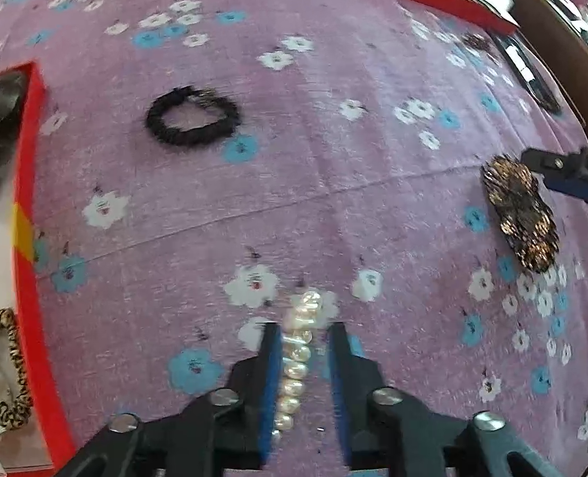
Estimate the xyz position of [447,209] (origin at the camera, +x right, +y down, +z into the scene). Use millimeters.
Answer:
(110, -22, 221)

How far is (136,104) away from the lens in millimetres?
196

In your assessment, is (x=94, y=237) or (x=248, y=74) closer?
(x=94, y=237)

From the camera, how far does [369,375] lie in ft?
0.265

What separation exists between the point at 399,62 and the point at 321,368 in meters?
0.275

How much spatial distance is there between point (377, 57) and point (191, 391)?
0.301 m

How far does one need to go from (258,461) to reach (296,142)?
7.39 inches

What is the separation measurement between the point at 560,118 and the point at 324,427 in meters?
0.494

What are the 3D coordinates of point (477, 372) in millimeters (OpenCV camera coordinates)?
(121, 88, 182)

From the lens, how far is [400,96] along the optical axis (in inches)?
10.01

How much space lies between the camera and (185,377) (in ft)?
0.485

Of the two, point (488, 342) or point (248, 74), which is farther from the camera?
point (248, 74)

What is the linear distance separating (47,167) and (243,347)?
0.548 ft

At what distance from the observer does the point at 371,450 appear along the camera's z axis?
5.8 cm

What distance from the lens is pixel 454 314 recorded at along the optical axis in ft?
0.633

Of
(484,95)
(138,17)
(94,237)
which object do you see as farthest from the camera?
(484,95)

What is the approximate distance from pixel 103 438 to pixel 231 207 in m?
0.145

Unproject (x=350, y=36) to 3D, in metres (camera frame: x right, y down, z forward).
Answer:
(0.052, -0.194, 0.272)

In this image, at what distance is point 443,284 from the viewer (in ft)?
0.650

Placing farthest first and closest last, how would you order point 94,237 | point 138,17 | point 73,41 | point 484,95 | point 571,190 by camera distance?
1. point 484,95
2. point 138,17
3. point 73,41
4. point 571,190
5. point 94,237

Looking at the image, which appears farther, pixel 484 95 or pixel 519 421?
pixel 484 95

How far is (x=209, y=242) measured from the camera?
0.575 ft

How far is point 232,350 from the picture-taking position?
158 millimetres
